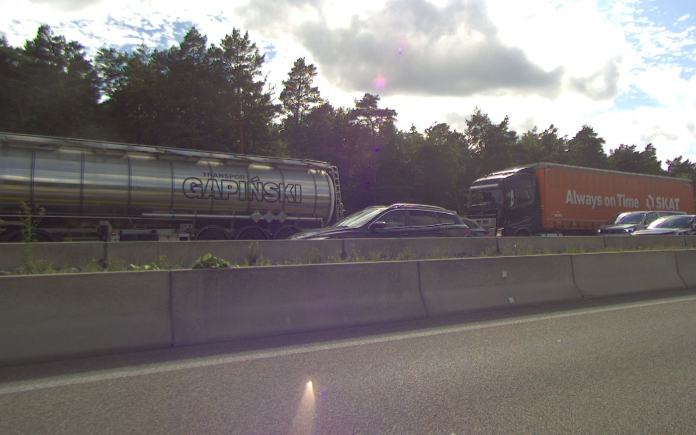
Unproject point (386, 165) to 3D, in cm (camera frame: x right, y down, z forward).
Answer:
(457, -594, 5769)

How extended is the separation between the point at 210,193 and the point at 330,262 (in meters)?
10.4

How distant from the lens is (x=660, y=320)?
22.7 ft

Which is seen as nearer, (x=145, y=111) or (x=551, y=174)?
(x=551, y=174)

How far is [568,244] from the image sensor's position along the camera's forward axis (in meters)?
9.42

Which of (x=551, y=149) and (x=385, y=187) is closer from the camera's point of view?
(x=385, y=187)

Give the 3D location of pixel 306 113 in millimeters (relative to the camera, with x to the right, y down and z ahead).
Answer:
(-4295, -10486, 51110)

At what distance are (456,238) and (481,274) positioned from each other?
156 cm

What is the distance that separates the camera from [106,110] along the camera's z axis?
46442 mm

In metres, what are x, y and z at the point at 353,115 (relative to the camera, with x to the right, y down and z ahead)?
(0.66, -11.04, 54.92)

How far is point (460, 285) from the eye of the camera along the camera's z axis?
7.63 meters

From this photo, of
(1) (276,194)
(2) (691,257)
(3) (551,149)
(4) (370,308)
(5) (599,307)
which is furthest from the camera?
(3) (551,149)

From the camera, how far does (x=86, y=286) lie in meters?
5.18

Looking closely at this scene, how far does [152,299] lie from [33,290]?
1125mm

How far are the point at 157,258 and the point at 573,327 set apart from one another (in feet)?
18.6

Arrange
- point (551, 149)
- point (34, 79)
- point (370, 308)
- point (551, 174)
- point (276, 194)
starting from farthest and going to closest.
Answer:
point (551, 149) > point (34, 79) > point (551, 174) > point (276, 194) > point (370, 308)

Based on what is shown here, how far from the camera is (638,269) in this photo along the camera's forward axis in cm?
1000

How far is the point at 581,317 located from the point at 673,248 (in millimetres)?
5417

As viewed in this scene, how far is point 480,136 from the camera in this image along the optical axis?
2766 inches

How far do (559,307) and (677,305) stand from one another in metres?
2.16

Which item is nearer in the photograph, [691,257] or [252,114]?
[691,257]

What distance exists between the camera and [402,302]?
7.02m

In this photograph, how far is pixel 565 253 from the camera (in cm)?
893
